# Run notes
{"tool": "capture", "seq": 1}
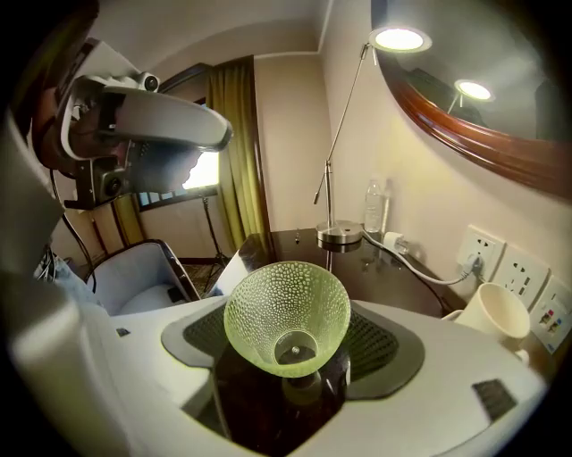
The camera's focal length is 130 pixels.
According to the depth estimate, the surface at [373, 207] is 47.0 centimetres from the camera.
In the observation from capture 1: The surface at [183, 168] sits 8.8 centimetres from the camera.
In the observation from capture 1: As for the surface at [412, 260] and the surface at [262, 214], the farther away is the surface at [262, 214].
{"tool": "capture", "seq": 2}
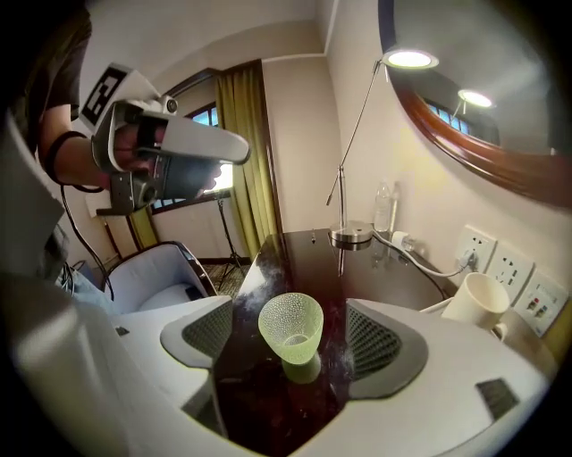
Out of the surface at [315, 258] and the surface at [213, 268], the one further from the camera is the surface at [213, 268].
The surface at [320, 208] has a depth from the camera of 117.5 centimetres.
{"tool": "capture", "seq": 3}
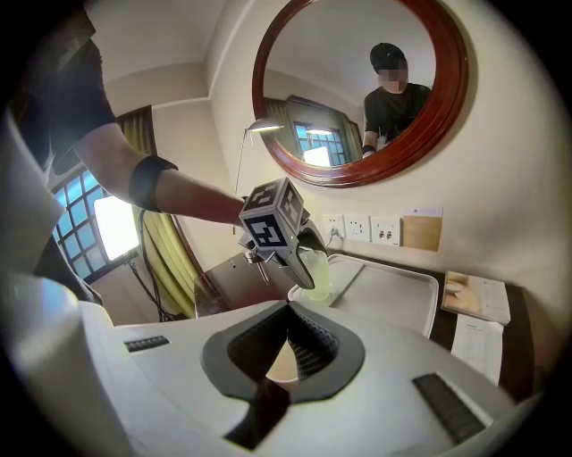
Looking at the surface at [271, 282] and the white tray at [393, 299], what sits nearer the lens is the white tray at [393, 299].
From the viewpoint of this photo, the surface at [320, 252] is 29.3 centimetres away.
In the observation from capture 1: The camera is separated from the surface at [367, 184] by 56.2 centimetres.
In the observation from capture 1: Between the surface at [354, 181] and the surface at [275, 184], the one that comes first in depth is the surface at [354, 181].
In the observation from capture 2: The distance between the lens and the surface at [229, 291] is 126.7 centimetres.
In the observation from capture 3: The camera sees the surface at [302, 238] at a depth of 29.4 centimetres.
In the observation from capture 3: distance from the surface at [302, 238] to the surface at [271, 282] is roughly 24.1 centimetres
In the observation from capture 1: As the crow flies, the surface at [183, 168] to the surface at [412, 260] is 50.4 centimetres.
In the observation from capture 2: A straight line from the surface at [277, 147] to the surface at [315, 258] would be 101.6 centimetres long.
